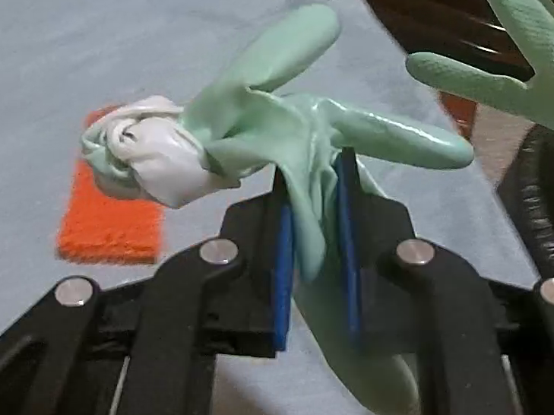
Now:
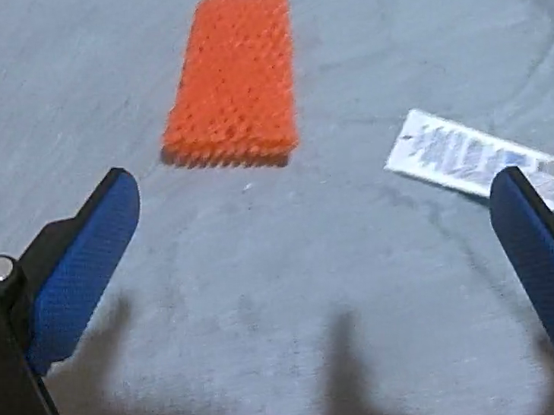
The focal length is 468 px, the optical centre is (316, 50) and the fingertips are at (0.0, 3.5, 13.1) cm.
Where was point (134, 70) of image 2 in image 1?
[38, 172]
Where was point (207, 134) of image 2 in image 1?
[91, 238]
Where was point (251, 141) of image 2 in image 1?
[125, 246]
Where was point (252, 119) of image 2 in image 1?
[127, 226]
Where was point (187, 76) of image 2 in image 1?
[79, 183]
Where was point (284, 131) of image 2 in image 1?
[151, 238]
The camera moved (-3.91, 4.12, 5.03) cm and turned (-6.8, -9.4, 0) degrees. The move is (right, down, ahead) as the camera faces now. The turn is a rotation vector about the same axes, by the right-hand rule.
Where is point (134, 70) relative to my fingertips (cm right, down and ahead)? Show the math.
Match in image 1: (38, 172)
Lens distortion: too large to triangulate
Estimated depth ≈ 28.8 cm
Right of the camera ≈ -11.8 cm
Down from the camera ≈ 1.3 cm
Offset = (right, down, depth) - fingertips = (-11.8, 1.3, 28.8) - (0.0, 3.5, 13.1) = (-11.8, -2.2, 15.7) cm
Would the fingertips close on that exact spot? no
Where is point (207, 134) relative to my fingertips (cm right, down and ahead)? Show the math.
Match in image 1: (91, 238)
Lens distortion: too large to triangulate
Estimated depth ≈ 23.0 cm
Right of the camera ≈ -5.5 cm
Down from the camera ≈ 4.3 cm
Offset = (right, down, depth) - fingertips = (-5.5, 4.3, 23.0) - (0.0, 3.5, 13.1) = (-5.5, 0.8, 9.9) cm
Would the fingertips close on that exact spot? no
